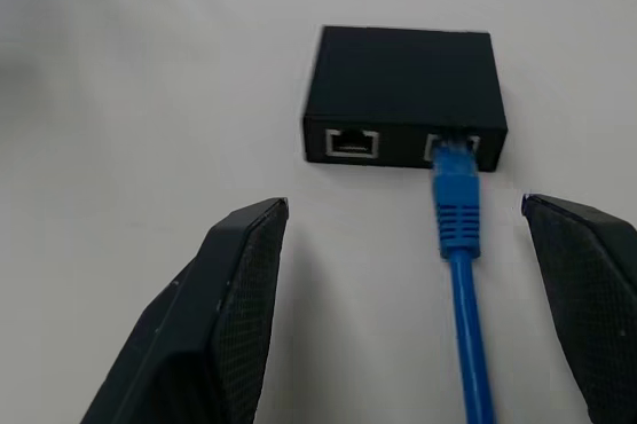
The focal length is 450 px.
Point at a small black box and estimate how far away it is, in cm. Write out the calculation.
Location: (393, 91)
Endpoints: (309, 93), (502, 102)
Size in pixels = √((502 − 309)² + (102 − 93)²) = 193 px
True size ≈ 5.3 cm
Distance from the camera = focal length × true size / size in pixels = 450 × 5.3 / 193 = 12.4 cm
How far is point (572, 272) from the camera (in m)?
0.08
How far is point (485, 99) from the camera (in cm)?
12.4
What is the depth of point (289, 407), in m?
0.09
